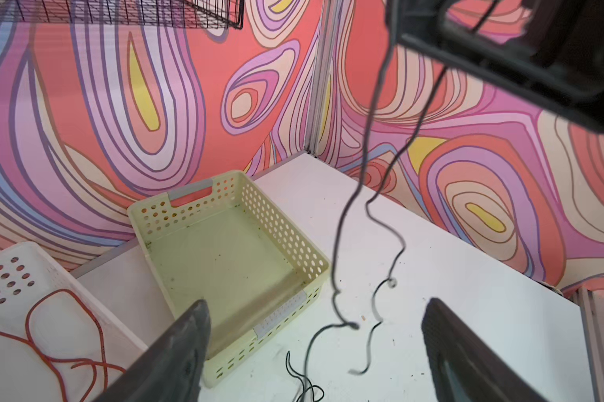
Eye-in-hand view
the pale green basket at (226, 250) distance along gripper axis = 31.6 cm
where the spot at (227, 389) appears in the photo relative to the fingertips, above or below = below
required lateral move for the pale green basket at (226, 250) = left
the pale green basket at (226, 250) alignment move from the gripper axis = left by 16.5 cm; down by 26.8 cm
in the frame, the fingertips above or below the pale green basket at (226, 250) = below
